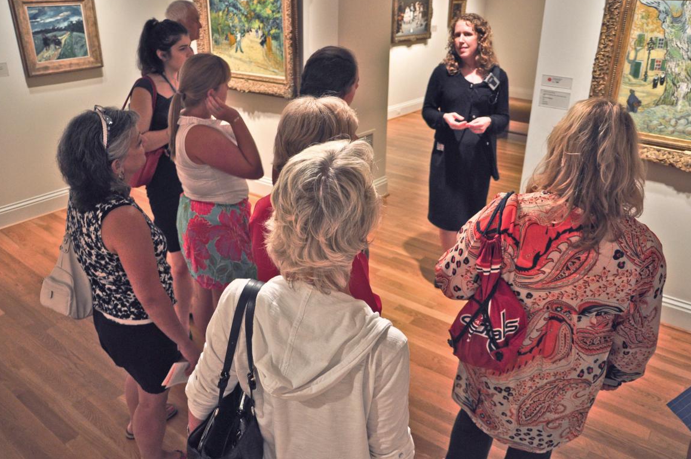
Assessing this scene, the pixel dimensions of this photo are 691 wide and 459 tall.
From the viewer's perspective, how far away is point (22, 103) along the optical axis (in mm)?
4616

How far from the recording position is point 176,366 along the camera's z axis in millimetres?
1890

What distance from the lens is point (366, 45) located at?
4.71 m

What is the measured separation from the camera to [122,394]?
9.20ft

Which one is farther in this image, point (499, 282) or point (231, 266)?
point (231, 266)

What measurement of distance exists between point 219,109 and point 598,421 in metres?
2.37

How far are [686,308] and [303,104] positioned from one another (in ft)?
9.54

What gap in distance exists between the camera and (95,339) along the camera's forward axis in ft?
10.7

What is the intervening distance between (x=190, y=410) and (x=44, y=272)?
10.5 ft

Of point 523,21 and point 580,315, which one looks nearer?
point 580,315

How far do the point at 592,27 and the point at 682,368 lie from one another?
2050 millimetres

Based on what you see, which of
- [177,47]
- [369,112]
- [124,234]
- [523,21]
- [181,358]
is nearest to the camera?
[124,234]

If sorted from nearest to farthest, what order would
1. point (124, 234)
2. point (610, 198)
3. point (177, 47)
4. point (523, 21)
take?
point (610, 198), point (124, 234), point (177, 47), point (523, 21)

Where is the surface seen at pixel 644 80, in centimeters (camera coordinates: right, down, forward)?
(172, -86, 304)

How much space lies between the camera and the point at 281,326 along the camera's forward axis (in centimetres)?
115

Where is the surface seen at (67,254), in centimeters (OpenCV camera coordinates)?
(-101, 9, 193)

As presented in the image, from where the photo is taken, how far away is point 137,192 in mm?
5691

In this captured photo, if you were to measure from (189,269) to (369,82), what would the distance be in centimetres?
290

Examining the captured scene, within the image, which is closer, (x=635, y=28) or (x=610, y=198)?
(x=610, y=198)

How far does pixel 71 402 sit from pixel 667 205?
11.7ft

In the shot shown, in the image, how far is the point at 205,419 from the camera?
134 cm

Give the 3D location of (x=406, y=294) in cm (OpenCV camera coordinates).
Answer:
(43, 46, 373)

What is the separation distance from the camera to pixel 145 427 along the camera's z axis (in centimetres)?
215
